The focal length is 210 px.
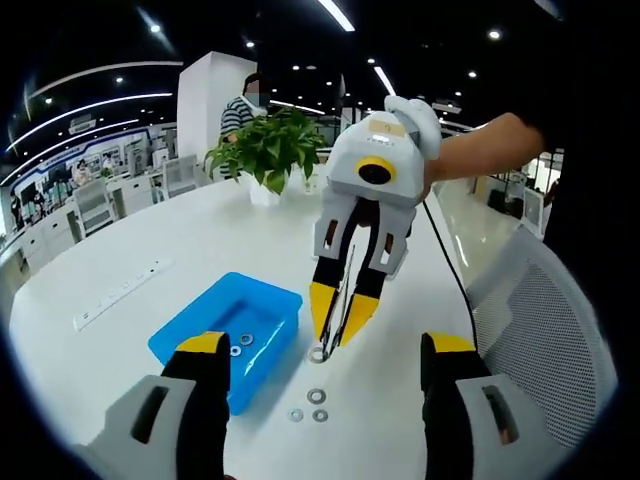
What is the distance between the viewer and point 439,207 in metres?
0.819

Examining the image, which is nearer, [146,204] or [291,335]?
[291,335]

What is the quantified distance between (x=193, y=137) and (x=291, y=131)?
118.64 inches

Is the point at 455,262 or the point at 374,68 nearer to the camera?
the point at 455,262

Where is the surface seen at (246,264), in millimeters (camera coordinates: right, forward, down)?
(-153, 396, 47)

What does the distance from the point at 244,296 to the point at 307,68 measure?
190.15 inches

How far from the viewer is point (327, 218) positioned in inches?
7.10

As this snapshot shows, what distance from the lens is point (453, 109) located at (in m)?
4.102

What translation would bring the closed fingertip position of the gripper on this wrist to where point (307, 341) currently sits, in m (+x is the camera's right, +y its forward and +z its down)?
(-0.025, 0.132, 0.070)

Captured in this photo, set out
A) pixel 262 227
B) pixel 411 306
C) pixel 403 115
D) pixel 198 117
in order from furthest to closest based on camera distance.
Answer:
pixel 198 117
pixel 262 227
pixel 411 306
pixel 403 115

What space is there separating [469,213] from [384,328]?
14.515 ft

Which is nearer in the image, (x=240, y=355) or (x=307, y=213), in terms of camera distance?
(x=240, y=355)

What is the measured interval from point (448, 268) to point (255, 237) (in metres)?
0.456

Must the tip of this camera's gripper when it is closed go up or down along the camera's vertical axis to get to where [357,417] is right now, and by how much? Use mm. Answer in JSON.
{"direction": "down", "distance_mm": 120}

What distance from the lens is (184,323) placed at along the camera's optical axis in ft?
0.665

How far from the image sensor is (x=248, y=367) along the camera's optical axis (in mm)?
158

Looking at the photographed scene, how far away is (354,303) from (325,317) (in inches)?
1.00

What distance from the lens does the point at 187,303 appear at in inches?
11.05

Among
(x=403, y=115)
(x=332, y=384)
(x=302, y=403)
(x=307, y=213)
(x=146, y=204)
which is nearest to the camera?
(x=403, y=115)

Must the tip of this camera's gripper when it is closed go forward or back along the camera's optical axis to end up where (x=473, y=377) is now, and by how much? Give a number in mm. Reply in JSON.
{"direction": "back", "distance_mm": 62}

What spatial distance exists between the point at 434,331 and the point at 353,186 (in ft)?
0.794

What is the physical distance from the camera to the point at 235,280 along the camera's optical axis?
0.281 meters

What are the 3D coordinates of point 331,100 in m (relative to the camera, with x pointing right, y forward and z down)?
(0.197, 4.663, -3.680)

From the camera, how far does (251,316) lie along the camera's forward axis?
0.275 m

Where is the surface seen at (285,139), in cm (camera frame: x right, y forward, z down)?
(-11.2, 55.8, -29.4)

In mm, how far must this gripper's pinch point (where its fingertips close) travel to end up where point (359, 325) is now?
46

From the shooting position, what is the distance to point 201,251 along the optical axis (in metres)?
0.426
